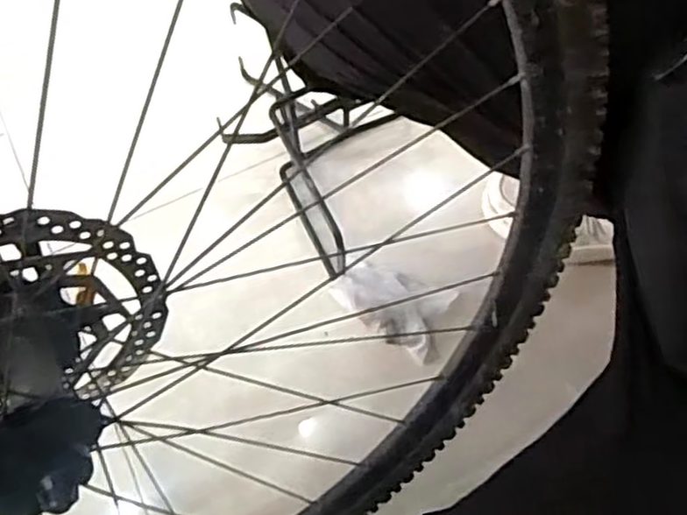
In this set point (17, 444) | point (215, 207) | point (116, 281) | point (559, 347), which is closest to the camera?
point (17, 444)

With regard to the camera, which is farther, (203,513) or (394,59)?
(203,513)

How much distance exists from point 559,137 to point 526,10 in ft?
0.304

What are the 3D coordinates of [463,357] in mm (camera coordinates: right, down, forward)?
(91, 76, 528)

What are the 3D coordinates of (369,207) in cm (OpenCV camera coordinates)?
(2.9, -5.7, 79.3)

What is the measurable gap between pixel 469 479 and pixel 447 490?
0.025m

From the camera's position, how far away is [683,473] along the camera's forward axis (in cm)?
37.6

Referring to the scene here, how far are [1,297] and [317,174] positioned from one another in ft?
1.583

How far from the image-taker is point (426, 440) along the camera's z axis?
57.5cm

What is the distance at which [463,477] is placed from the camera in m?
0.656

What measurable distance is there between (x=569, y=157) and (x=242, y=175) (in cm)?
46.5

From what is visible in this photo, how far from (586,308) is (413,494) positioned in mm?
263

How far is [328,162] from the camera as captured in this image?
805 mm

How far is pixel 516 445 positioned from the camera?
68.2 centimetres

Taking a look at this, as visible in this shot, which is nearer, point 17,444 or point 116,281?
point 17,444

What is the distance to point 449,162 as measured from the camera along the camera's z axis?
0.799 m

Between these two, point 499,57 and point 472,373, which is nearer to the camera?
point 499,57

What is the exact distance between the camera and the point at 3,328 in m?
0.352

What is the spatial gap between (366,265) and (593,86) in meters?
0.406

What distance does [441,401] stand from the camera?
54.7 cm

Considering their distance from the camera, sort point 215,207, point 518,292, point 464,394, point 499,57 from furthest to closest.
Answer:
point 215,207, point 464,394, point 518,292, point 499,57

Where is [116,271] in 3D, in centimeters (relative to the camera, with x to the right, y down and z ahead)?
(-12.2, 0.7, 37.7)

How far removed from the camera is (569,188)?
433mm
